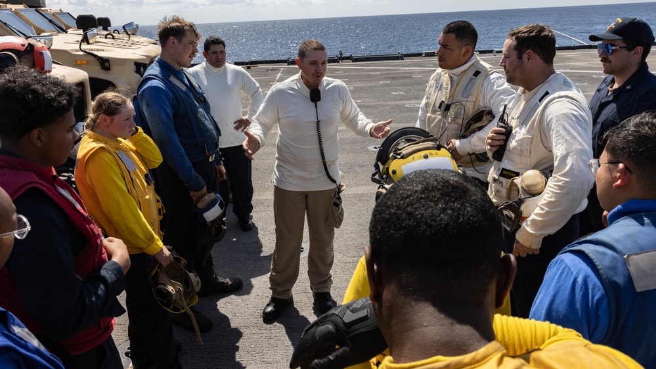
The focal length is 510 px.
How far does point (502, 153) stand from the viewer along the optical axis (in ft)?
11.0

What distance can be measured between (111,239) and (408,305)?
6.42ft

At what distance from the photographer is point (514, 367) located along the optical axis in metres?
1.01

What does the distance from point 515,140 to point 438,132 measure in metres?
1.09

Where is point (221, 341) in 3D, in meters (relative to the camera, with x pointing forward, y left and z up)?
(4.01, 0.84, -1.24)

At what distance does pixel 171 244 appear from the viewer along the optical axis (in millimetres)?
4285

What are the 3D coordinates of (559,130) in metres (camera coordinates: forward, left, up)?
(2.88, -1.32, 0.31)

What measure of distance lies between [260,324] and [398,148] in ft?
7.28

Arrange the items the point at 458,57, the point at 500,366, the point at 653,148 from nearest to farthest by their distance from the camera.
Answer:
the point at 500,366, the point at 653,148, the point at 458,57

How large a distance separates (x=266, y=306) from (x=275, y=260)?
0.40 meters

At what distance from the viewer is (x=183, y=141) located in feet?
14.0

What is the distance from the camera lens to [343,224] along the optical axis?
6191mm

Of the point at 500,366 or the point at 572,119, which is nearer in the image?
the point at 500,366

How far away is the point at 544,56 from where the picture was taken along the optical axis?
10.5 ft

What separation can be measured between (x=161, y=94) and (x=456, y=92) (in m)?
2.36

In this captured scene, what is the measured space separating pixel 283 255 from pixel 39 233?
2491mm

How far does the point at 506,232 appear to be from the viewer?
132 inches

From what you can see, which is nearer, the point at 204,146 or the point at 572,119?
the point at 572,119

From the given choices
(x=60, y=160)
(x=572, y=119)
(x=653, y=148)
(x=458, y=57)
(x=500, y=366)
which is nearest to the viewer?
(x=500, y=366)

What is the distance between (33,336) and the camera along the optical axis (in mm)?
1610

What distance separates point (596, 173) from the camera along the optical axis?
224cm

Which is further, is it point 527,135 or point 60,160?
point 527,135

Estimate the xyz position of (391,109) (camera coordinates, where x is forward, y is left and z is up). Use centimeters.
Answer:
(1290, -163, 192)
